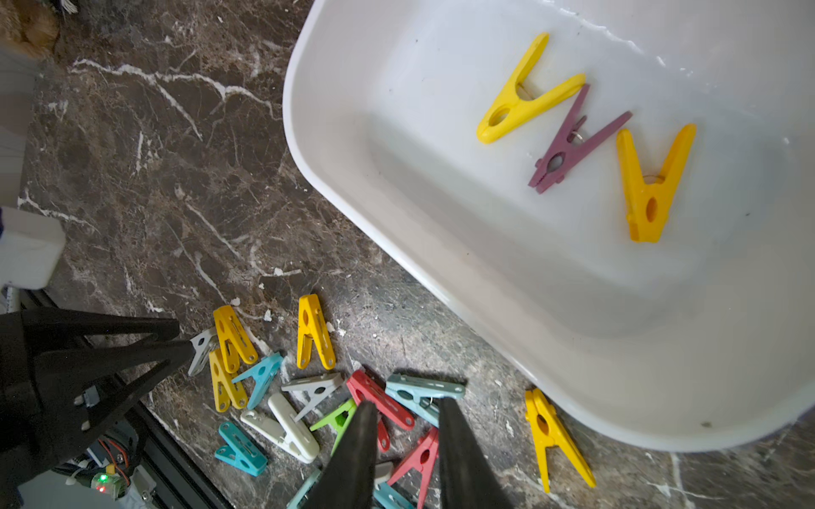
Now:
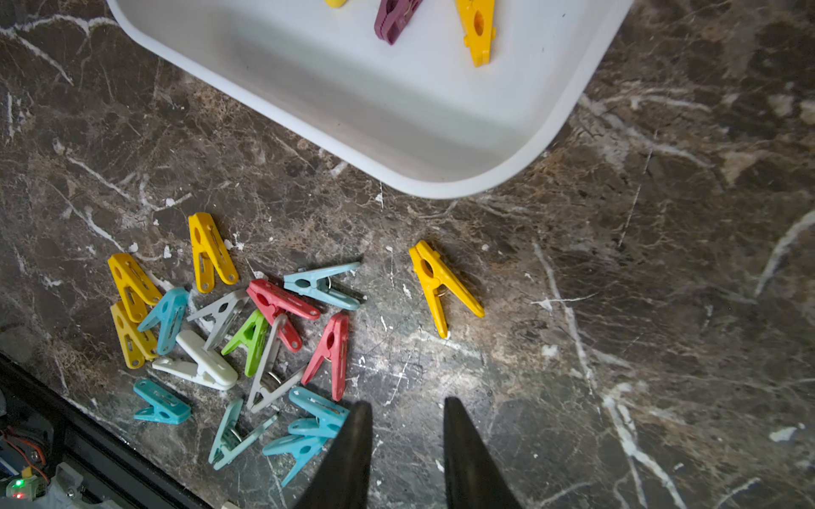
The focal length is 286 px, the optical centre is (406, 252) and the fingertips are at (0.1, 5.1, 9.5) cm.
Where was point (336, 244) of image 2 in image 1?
[441, 361]
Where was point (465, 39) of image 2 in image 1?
[628, 216]
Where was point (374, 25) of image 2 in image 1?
[529, 178]
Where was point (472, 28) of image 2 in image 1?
[643, 211]
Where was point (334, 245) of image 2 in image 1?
[439, 361]
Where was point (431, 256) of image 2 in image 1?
[547, 411]
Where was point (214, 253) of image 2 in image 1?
[318, 337]
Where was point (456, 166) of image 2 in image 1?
[589, 330]
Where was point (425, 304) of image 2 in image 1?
[528, 448]
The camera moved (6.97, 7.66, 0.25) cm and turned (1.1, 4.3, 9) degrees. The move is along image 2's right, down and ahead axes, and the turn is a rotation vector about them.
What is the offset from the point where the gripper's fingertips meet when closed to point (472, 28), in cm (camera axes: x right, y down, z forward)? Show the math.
In image 1: (643, 211)
Lens distortion: small
With the camera's turn undone = (643, 211) rotated by (-1.1, -4.3, -9) degrees = (600, 186)
Disparity in y = 186 - 28 = 158 px
Pixels from centre = 186 - 252 = -66 px
Depth = (focal length * move down - pixels from centre * move ahead) / disparity = (286 * 7.66 - (-66) * 0.25) / 158 = (2190.76 - (-16.5)) / 158 = 2207.26 / 158 = 14.0 cm
Right of the camera: about 3.3 cm
Down from the camera: about -10.3 cm
Offset = (right, down, depth) - fingertips = (3.3, -10.3, 14.0) - (0.1, 5.1, 9.5) = (3.2, -15.4, 4.5) cm
Is that point where the fingertips would close? no
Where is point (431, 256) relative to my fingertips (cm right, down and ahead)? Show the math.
In image 1: (547, 411)
Lens distortion: small
With the camera's turn undone = (547, 411) rotated by (-1.1, -4.3, -9) degrees = (545, 390)
Disparity in y = 390 - 256 = 134 px
Pixels from centre = 390 - 252 = 138 px
Depth = (focal length * move down - pixels from centre * move ahead) / disparity = (286 * 7.66 - 138 * 0.25) / 134 = (2190.76 - 34.5) / 134 = 2156.26 / 134 = 16.1 cm
Right of the camera = (x - centre x) * depth / focal length = (431 - 406) * 16.1 / 286 = 1.4 cm
Down from the camera = (y - centre y) * depth / focal length = (256 - 252) * 16.1 / 286 = 0.2 cm
Offset = (right, down, depth) - fingertips = (1.4, 0.2, 16.1) - (0.1, 5.1, 9.5) = (1.3, -4.9, 6.6) cm
Is that point where the fingertips would close? no
